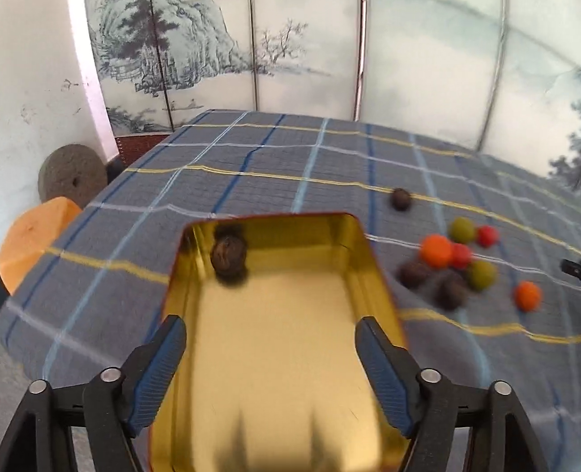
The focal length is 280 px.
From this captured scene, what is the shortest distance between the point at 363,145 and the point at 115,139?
171.6 cm

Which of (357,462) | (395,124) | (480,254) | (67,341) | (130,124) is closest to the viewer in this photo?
(357,462)

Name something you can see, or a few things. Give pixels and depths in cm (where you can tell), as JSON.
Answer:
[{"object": "orange stool", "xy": [30, 242]}, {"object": "painted folding screen", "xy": [313, 31], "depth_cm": 82.3}, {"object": "grey disc", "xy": [70, 174], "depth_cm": 118.0}, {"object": "gold tin tray", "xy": [281, 371], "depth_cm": 21.2}, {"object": "lone dark fruit", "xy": [401, 198], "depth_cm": 36.0}, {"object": "single orange fruit", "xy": [527, 296]}]

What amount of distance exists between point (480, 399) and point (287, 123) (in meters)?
0.594

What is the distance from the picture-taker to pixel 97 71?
1.140m

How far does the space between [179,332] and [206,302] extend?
165 millimetres

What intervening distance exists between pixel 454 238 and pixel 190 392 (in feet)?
1.170

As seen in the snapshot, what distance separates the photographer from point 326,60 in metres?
0.881

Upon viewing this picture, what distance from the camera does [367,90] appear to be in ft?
2.885

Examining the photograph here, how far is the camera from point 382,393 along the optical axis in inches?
3.04

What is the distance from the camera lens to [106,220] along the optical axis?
333 millimetres

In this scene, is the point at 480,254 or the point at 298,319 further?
the point at 480,254

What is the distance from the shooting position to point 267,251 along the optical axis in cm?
30.7

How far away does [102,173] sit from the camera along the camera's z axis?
4.615 ft

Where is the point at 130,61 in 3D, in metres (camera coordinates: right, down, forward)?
(-0.848, -0.972, 1.090)

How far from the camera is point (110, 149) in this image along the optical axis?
4.963 ft

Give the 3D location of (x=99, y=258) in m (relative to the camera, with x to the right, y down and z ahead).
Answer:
(-0.236, 0.027, 0.282)

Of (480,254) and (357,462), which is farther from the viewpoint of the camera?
(480,254)
